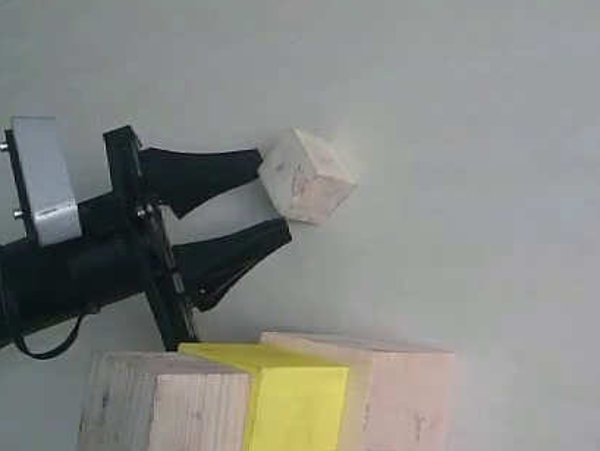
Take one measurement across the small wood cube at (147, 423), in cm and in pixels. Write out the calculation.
Actual size ≈ 7.1 cm
Endpoints: (82, 413), (243, 440)
Size in the image = √((243 - 82)² + (440 - 413)²) = 163 px
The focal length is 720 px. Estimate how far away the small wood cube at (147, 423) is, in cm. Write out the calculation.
Distance from the camera = focal length × actual size / size in the image = 720 × 7.1 / 163 = 31.4 cm
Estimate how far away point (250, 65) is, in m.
0.553
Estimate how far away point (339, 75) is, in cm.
49.6
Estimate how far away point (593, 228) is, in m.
0.379
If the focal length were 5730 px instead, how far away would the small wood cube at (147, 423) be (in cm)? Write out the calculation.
Distance from the camera = focal length × actual size / size in the image = 5730 × 7.1 / 163 = 249.6 cm
